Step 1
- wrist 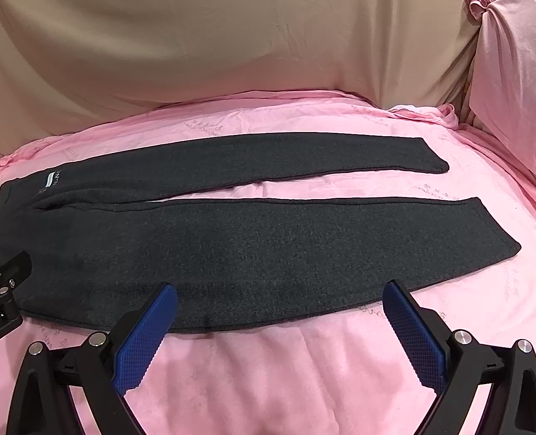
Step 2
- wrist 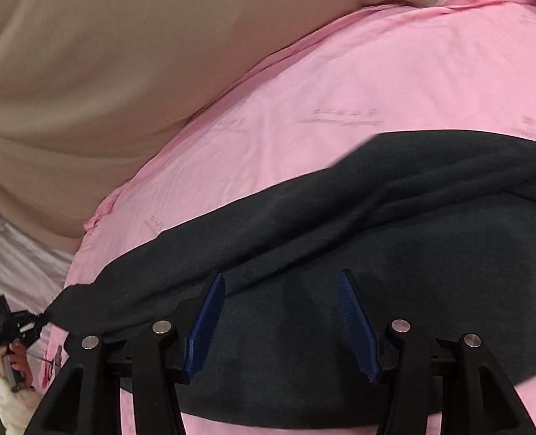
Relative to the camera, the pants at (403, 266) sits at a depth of 13.3 cm.
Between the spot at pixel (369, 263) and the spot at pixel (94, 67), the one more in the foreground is the spot at pixel (369, 263).
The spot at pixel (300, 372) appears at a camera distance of 13.6 cm.
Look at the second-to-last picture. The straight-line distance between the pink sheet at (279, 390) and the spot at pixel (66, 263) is 28.0 cm.
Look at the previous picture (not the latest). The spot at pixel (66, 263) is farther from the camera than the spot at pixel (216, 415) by 9.4 cm.
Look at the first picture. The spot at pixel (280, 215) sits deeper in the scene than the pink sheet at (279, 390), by 12.8 cm.
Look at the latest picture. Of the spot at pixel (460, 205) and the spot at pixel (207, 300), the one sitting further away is the spot at pixel (460, 205).
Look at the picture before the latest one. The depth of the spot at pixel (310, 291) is 23.1 cm.
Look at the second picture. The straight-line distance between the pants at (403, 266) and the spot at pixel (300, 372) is 8.8 cm.
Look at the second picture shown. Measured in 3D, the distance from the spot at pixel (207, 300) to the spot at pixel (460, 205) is 15.1 cm.
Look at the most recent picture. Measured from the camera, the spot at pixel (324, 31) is 36.2 cm away.
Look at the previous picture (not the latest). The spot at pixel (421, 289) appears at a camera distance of 22.9 cm.
